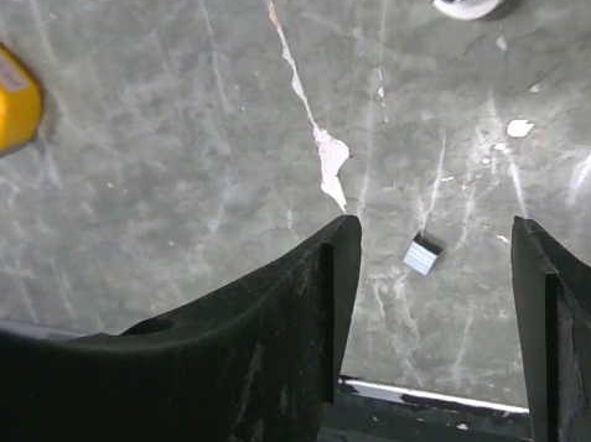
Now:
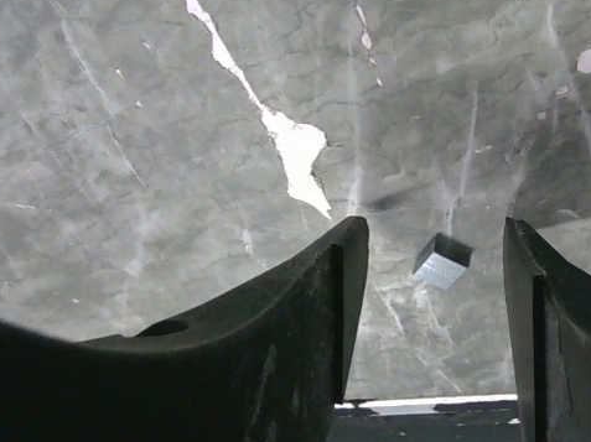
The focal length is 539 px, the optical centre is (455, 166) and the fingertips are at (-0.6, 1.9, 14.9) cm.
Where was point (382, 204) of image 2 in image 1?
[379, 208]
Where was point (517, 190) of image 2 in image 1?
[468, 213]
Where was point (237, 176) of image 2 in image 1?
[291, 168]
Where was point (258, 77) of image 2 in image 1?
[315, 104]
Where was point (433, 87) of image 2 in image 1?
[418, 129]
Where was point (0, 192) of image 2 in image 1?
[149, 152]
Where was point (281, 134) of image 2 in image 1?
[323, 144]
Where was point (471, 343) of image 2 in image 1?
[432, 339]
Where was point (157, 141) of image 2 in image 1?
[248, 135]
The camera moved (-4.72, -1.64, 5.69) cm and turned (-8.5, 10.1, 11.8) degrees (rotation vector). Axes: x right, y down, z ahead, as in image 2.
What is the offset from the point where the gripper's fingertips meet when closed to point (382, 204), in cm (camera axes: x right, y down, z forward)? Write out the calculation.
Same point in image 1: (379, 208)
Lens distortion: small
Corrected for the turn = (379, 208) rotated by (8.5, -10.1, -11.8) degrees = (282, 154)
Parallax in x = 282 - 382 = -100 px
Pixels from centre = 282 - 455 = -173 px
Depth = (focal length * move right - pixels from centre * move ahead) / parallax = (539 * (-4.72) - (-173) * 5.69) / (-100) = (-2544.08 - (-984.37)) / (-100) = -1559.71 / (-100) = 15.6 cm
Right of the camera = (x - centre x) * depth / focal length = (382 - 455) * 15.6 / 539 = -2.1 cm
Down from the camera = (y - centre y) * depth / focal length = (204 - 166) * 15.6 / 539 = 1.1 cm
Offset = (right, down, depth) - fingertips = (-2.1, 1.1, 15.6) - (-0.6, 1.9, 14.9) = (-1.5, -0.8, 0.7) cm
Between the fingers? maybe
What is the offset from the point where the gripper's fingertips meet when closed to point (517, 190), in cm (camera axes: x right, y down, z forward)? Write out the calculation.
Same point in image 1: (468, 213)
Lens distortion: small
Corrected for the turn = (468, 213) rotated by (8.5, -10.1, -11.8) degrees = (374, 139)
Parallax in x = 374 - 517 = -143 px
Pixels from centre = 374 - 455 = -81 px
Depth = (focal length * move right - pixels from centre * move ahead) / parallax = (539 * (-4.72) - (-81) * 5.69) / (-143) = (-2544.08 - (-460.89)) / (-143) = -2083.19 / (-143) = 14.6 cm
Right of the camera = (x - centre x) * depth / focal length = (517 - 455) * 14.6 / 539 = 1.7 cm
Down from the camera = (y - centre y) * depth / focal length = (190 - 166) * 14.6 / 539 = 0.7 cm
Offset = (right, down, depth) - fingertips = (1.7, 0.7, 14.6) - (-0.6, 1.9, 14.9) = (2.3, -1.2, -0.3) cm
Between the fingers? maybe
